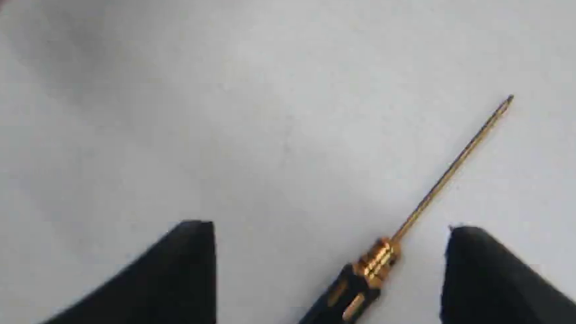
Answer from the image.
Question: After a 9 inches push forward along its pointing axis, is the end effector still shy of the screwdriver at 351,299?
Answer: no

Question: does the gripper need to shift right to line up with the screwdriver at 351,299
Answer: yes

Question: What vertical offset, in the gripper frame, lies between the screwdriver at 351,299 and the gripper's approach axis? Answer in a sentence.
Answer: To bring the jaws onto the screwdriver at 351,299 vertically in the wrist view, the gripper should travel 3.3 inches down.

